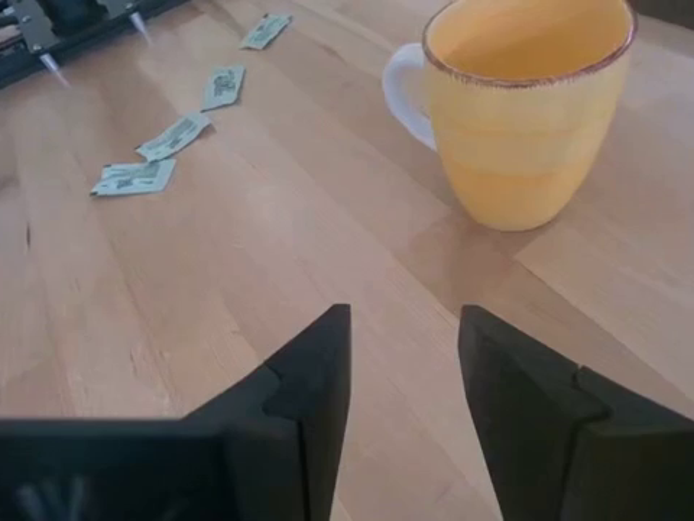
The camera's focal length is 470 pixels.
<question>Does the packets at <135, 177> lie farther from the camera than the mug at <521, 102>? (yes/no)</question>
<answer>Yes</answer>
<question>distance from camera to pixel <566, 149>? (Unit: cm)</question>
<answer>20.1cm</answer>
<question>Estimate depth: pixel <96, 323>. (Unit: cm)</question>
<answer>28.4cm</answer>
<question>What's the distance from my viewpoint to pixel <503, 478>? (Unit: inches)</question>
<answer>3.2in</answer>
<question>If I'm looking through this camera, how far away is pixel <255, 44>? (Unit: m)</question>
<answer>0.464m</answer>
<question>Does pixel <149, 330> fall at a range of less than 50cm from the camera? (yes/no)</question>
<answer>Yes</answer>
